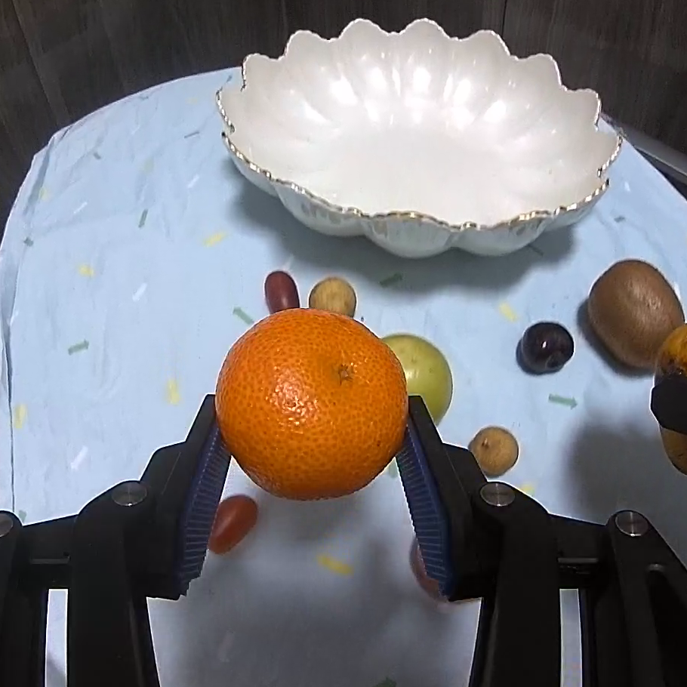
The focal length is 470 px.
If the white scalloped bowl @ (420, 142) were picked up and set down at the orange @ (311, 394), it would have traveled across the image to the left.
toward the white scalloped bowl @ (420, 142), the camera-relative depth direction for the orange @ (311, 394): farther
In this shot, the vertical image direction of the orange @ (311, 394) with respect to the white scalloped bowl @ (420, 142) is down.
